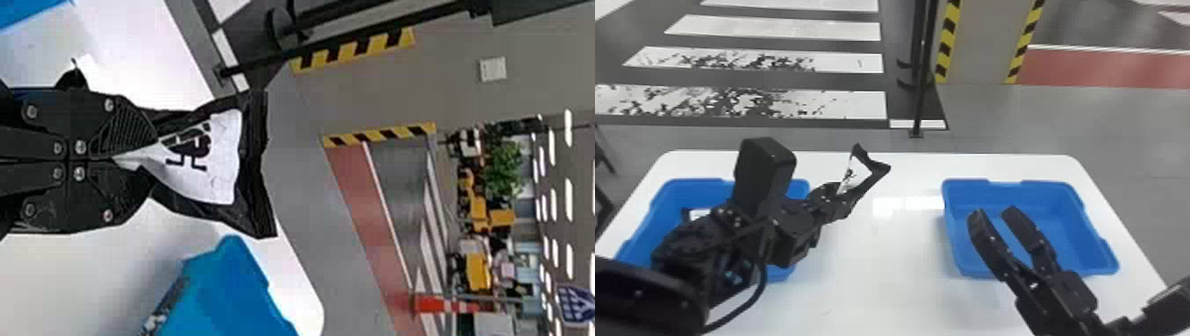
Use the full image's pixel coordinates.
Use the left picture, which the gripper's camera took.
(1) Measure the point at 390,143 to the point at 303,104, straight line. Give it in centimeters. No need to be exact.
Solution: Approx. 233cm
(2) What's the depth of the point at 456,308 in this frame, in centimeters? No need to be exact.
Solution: Approx. 485cm
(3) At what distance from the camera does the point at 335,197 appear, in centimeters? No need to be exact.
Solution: Approx. 303cm
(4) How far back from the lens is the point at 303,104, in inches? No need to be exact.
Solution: Approx. 105in
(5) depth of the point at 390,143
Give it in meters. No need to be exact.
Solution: Approx. 4.73m
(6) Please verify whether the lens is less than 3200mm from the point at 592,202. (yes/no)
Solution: No
